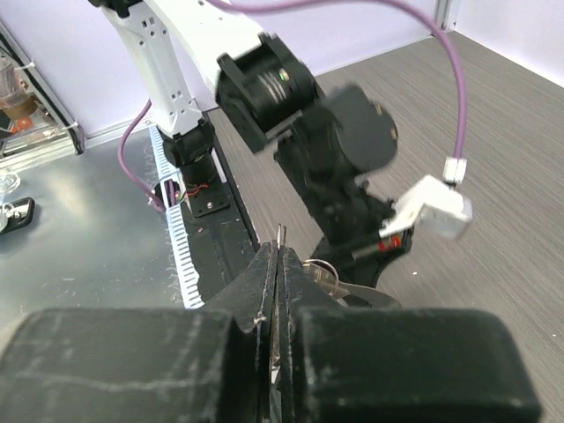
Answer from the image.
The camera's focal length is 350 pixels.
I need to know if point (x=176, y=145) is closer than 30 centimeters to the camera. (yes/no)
No
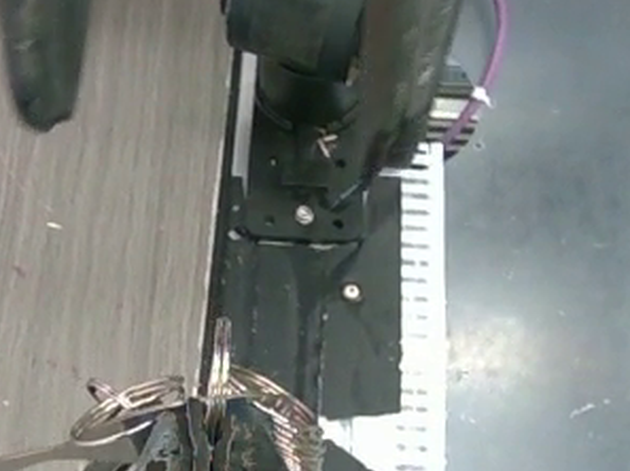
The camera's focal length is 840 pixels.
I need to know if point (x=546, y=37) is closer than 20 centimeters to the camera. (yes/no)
No
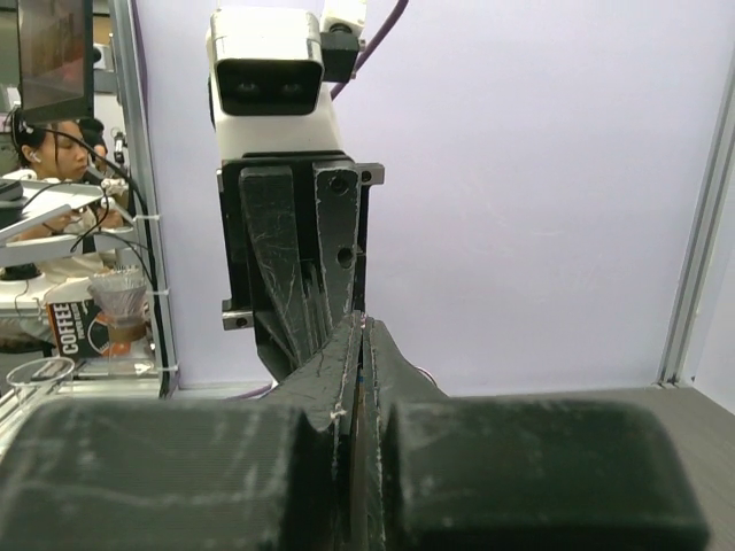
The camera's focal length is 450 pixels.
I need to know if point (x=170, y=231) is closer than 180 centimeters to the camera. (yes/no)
Yes
